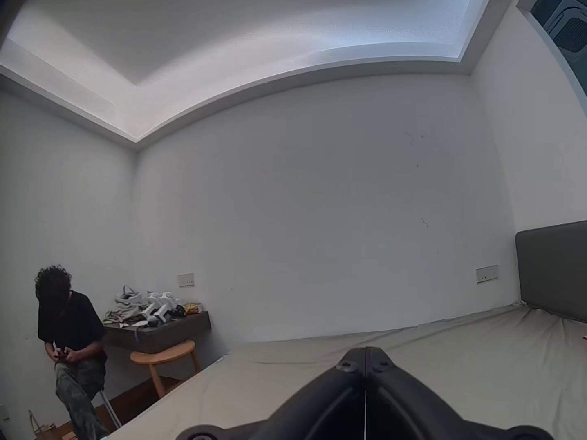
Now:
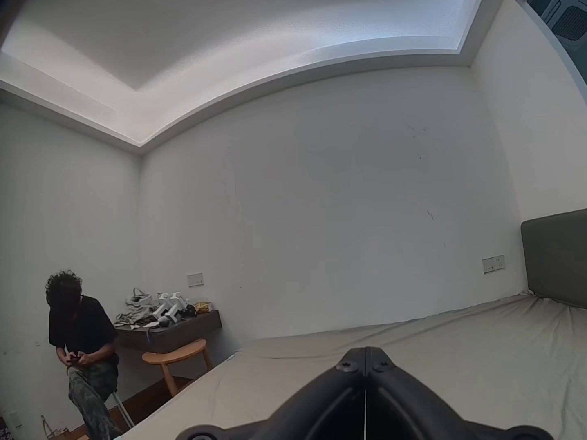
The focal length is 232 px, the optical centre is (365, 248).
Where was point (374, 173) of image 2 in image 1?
[370, 179]
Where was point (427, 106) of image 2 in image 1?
[426, 113]
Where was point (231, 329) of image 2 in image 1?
[220, 331]
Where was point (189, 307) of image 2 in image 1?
[179, 307]
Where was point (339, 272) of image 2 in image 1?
[331, 277]
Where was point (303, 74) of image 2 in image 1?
[303, 76]
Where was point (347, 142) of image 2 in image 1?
[344, 147]
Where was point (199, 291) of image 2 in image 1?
[189, 292]
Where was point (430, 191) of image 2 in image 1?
[426, 199]
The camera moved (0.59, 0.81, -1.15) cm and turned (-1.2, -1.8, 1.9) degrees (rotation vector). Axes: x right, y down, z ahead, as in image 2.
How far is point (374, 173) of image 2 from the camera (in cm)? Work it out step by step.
Match in image 1: (370, 179)
Lens distortion: small
Corrected for the turn = (370, 179) rotated by (1.2, 1.8, -1.9) degrees = (375, 173)
Shift in x = 375 - 374 = 1 px, too small to triangulate
Depth ≈ 146.3 cm
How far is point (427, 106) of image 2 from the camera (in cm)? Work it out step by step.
Match in image 1: (426, 113)
Lens distortion: too large to triangulate
Depth ≈ 145.3 cm
